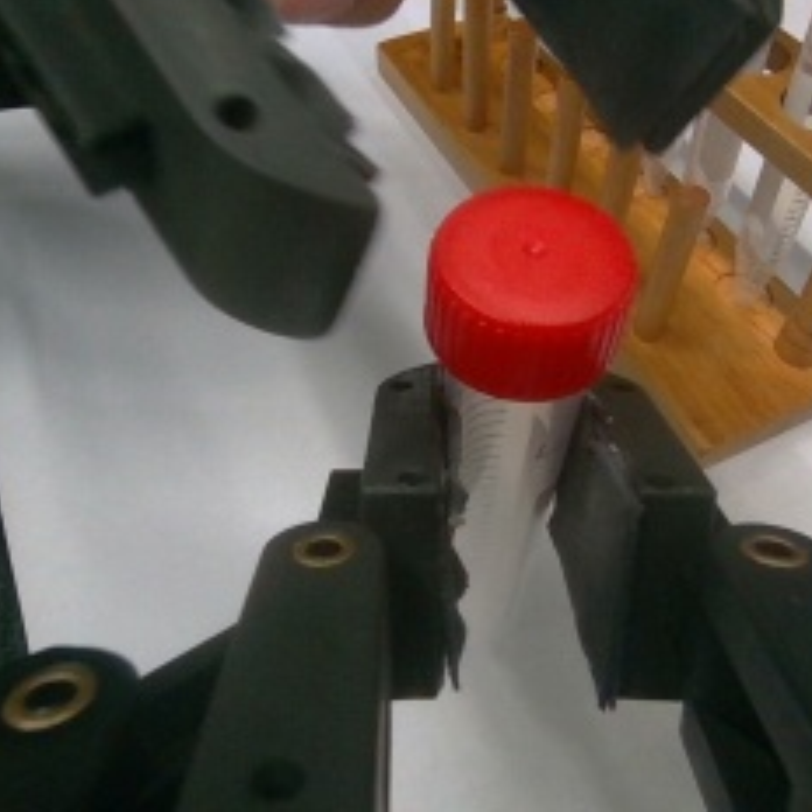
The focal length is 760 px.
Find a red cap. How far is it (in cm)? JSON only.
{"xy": [530, 285], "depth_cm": 5.9}
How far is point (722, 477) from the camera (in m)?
0.234
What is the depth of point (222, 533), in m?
0.222
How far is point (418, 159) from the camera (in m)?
0.325
